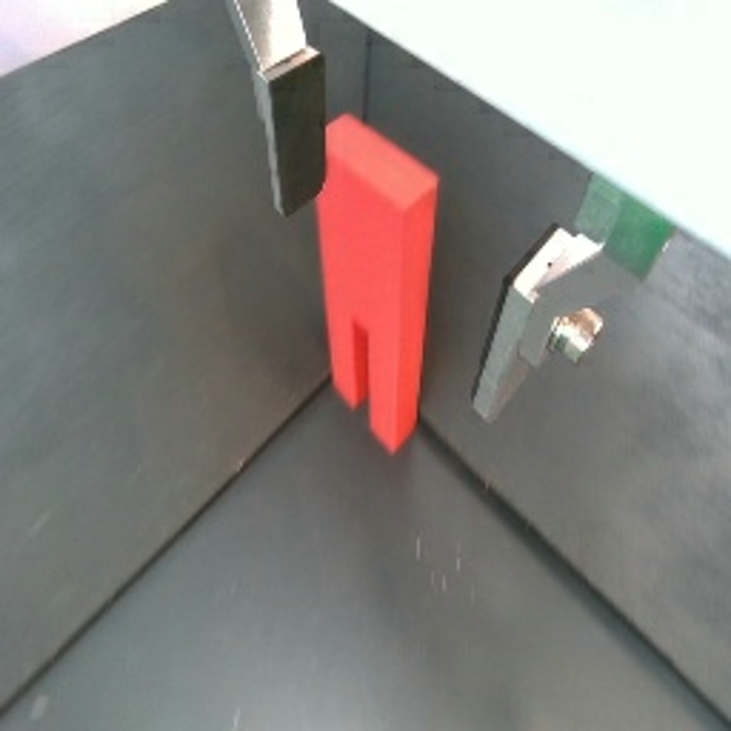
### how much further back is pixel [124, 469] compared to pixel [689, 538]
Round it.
3 cm

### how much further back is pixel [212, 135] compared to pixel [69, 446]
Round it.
4 cm

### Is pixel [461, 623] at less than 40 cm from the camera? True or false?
true

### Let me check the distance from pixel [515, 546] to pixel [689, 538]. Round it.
9 cm

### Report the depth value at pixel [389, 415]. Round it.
28 cm

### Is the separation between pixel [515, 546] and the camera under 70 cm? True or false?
true

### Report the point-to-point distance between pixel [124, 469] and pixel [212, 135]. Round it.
16 cm

